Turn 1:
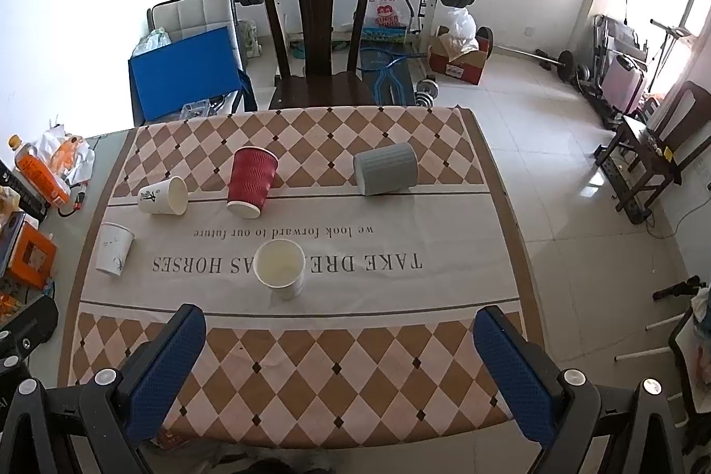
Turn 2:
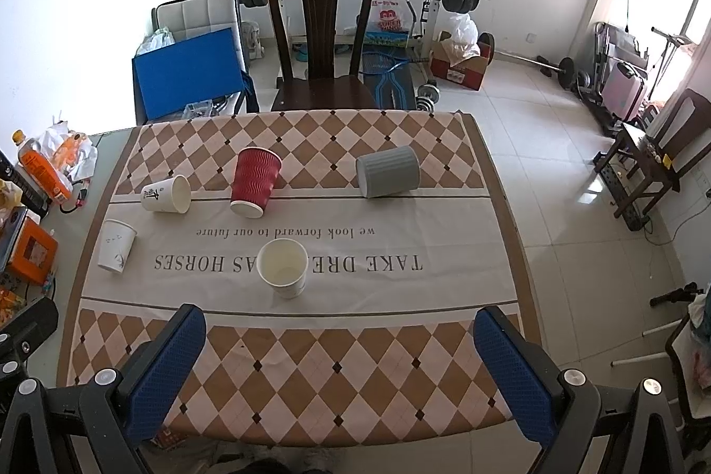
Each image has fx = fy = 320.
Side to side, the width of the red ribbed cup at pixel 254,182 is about 0.07 m.
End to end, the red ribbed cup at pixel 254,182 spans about 0.13 m.
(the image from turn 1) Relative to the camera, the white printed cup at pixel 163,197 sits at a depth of 0.54 m.
